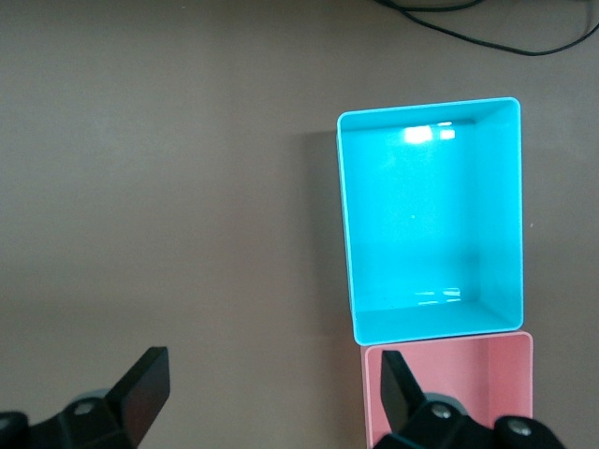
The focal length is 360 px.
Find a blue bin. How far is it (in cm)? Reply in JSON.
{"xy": [431, 172], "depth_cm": 58.4}
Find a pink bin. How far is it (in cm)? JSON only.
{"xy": [481, 369], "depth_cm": 61.5}
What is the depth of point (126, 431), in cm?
11.3
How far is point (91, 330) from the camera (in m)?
0.60
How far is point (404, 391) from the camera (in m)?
0.12
